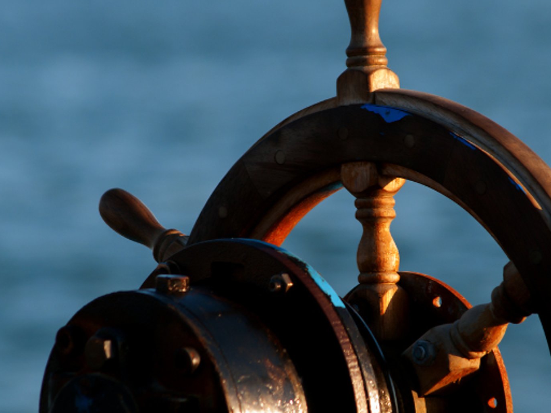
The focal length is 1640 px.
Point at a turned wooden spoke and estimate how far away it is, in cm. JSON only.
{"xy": [376, 248], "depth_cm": 182.4}
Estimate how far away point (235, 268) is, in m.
1.622
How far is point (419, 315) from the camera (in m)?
1.827
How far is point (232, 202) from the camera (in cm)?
191.1
